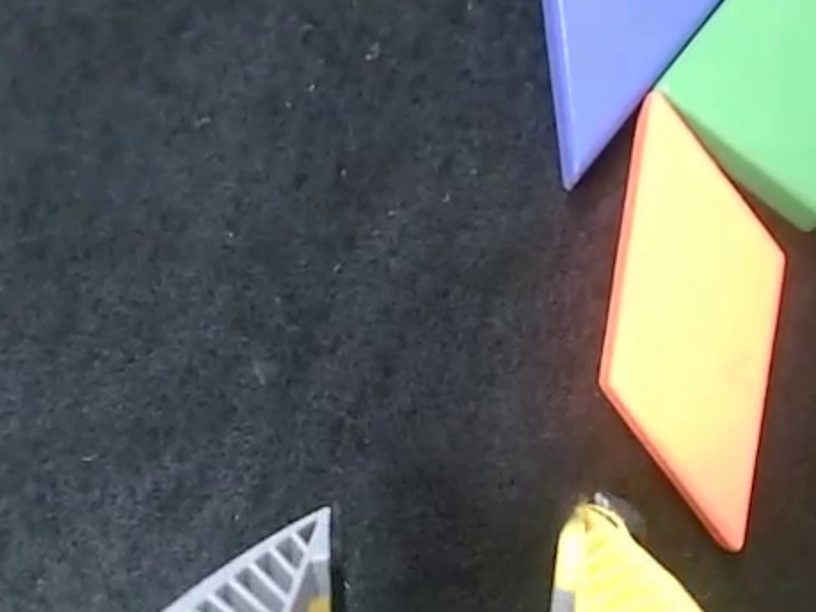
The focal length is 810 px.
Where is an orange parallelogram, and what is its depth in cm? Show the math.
Pixel: (697, 274)
Endpoints: (611, 309), (774, 332)
Span in pixels = sqrt((774 - 611)^2 + (332 - 309)^2) = 165 px
Actual span ≈ 2.6 cm
Depth = focal length * actual span / span in pixels = 810 * 2.6 / 165 = 12.8 cm
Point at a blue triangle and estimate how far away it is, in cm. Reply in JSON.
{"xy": [610, 43], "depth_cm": 13.0}
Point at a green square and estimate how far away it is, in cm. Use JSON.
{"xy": [797, 88], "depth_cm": 12.9}
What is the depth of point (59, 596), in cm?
14.2
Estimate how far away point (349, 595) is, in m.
0.138
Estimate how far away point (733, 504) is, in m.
0.128
